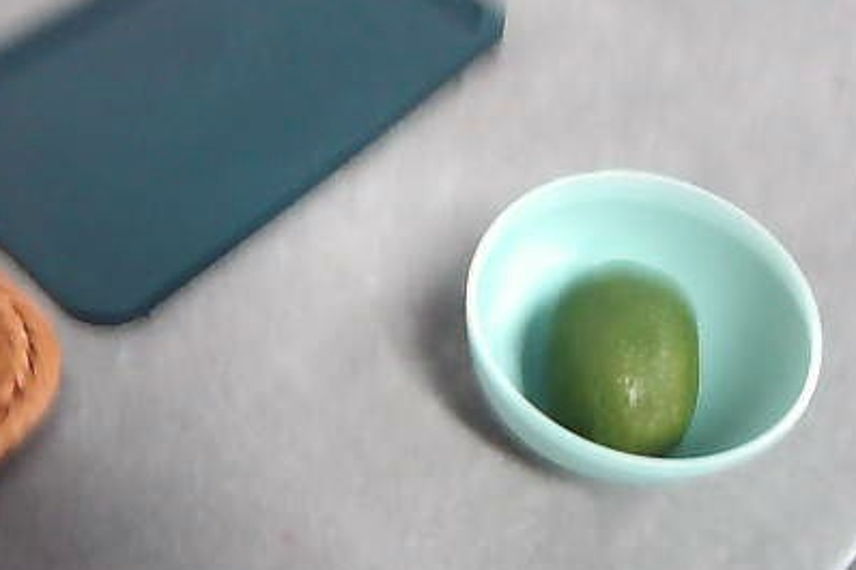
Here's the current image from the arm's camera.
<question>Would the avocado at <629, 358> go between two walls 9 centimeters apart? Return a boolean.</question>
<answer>true</answer>
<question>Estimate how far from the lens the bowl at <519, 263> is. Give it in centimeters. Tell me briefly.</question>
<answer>Relative to the camera, the bowl at <519, 263> sits at a depth of 40 centimeters.</answer>
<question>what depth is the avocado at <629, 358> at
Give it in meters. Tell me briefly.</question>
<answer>In this image, the depth of the avocado at <629, 358> is roughly 0.34 meters.</answer>
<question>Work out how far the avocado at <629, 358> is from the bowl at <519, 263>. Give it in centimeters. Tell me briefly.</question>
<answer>Measured point to point, the avocado at <629, 358> and the bowl at <519, 263> are 8 centimeters apart.</answer>
